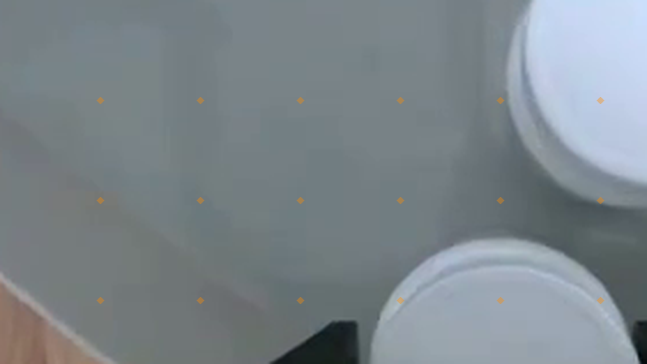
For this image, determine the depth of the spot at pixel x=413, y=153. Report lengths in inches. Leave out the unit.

6.6

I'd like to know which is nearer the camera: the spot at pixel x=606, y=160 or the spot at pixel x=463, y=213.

spot at pixel x=606, y=160

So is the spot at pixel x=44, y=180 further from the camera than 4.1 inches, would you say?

Yep

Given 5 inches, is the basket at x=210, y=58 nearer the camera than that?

Nope

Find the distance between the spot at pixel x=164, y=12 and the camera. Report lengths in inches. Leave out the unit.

7.1

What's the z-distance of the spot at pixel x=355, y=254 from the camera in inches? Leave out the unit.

6.7

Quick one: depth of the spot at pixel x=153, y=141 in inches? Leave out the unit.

7.1

